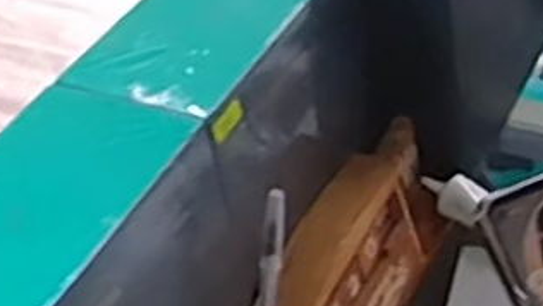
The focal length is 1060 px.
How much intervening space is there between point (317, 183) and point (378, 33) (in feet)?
0.320

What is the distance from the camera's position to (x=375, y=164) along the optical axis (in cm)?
63.5

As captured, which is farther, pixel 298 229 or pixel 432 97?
pixel 432 97

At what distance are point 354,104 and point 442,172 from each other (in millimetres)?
72

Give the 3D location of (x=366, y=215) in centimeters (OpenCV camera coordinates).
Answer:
(5.4, 3.5, 59.8)

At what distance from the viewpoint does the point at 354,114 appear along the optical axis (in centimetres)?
67.6

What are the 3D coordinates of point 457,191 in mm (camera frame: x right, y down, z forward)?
(117, 25, 660)

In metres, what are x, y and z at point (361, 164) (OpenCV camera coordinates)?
(0.054, 0.007, 0.640)

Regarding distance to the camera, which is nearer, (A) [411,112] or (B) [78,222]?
(B) [78,222]

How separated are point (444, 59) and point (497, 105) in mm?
111

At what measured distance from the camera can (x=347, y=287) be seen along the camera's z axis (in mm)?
594

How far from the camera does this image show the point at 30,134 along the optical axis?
0.523 meters

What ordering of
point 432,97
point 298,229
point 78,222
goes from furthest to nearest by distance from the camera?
point 432,97
point 298,229
point 78,222

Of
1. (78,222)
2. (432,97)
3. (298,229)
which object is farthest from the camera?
(432,97)

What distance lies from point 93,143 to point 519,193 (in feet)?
0.667

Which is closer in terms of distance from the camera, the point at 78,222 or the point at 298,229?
the point at 78,222

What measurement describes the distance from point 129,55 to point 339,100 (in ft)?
0.571

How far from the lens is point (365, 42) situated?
0.641 m

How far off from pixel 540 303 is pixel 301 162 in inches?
8.50

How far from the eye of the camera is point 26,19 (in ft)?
8.990

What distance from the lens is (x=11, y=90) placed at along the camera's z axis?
8.418 ft

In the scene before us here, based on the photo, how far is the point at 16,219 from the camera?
0.513m

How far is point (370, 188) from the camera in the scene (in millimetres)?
613
